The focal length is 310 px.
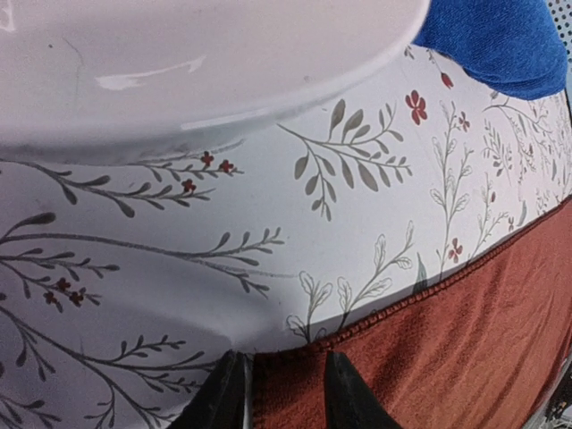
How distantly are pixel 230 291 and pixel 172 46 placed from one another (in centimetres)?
7.8

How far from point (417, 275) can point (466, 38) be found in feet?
0.404

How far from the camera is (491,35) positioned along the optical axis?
11.1cm

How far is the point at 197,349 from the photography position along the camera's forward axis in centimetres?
9.0

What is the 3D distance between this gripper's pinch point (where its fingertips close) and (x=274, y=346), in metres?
0.009

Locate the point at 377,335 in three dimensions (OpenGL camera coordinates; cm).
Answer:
(4.1, -5.4, -12.0)

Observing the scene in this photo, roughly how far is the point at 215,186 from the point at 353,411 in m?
0.074

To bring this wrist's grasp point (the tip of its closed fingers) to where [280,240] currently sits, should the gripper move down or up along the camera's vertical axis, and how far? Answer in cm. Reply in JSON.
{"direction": "up", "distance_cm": 4.2}

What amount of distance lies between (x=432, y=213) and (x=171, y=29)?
13.5 cm

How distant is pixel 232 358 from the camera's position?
8.6 cm

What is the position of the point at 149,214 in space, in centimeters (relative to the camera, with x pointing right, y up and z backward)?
(-3.9, -0.1, -8.4)

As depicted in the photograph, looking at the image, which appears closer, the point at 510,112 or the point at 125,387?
the point at 125,387

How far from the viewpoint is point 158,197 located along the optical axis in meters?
0.085

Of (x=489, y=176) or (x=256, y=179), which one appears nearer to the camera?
(x=256, y=179)

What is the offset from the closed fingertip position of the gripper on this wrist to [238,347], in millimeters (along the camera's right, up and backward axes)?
(-16, 6, -2)

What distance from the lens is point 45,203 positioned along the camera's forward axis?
0.070m

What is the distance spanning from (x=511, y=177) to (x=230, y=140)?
0.681 feet

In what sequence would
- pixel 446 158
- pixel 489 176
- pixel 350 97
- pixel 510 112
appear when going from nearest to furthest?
pixel 350 97
pixel 446 158
pixel 489 176
pixel 510 112

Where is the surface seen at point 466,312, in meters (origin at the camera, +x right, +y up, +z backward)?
(0.107, -0.059, -0.149)

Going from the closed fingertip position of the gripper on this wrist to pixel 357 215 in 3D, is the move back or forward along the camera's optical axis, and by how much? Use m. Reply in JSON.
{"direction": "forward", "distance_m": 0.023}

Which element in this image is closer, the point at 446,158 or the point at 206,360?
the point at 206,360

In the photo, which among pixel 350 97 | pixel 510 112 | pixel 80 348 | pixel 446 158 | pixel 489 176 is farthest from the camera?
pixel 510 112

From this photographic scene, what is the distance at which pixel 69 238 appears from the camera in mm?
73

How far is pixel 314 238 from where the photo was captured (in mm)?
108

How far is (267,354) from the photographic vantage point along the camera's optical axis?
10.0 centimetres

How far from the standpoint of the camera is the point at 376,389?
11.7cm

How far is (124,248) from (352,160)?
3.42 inches
